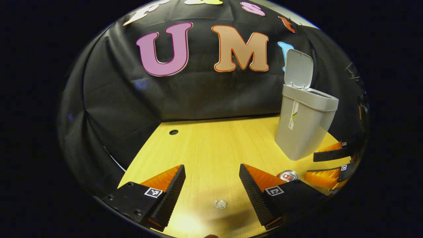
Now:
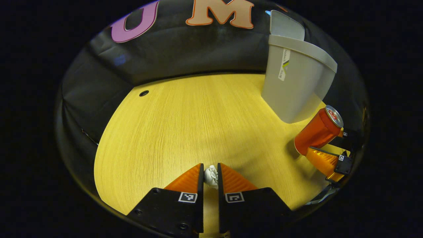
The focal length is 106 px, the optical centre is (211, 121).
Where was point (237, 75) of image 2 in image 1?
[254, 119]
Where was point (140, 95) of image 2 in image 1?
[170, 133]
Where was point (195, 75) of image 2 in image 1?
[218, 119]
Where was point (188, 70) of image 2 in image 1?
[213, 114]
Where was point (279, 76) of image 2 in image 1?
[289, 125]
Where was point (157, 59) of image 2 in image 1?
[187, 102]
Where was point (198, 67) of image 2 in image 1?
[221, 112]
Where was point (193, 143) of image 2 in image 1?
[223, 179]
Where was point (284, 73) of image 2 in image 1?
[293, 123]
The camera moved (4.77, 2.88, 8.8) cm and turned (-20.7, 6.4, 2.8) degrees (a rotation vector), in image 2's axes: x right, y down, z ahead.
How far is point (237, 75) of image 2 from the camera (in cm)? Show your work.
Match in image 1: (254, 119)
Lens distortion: too large to triangulate
Depth by eye: about 46.6 cm
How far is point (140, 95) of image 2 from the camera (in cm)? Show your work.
Match in image 1: (170, 133)
Lens distortion: too large to triangulate
Depth by eye: about 38.5 cm
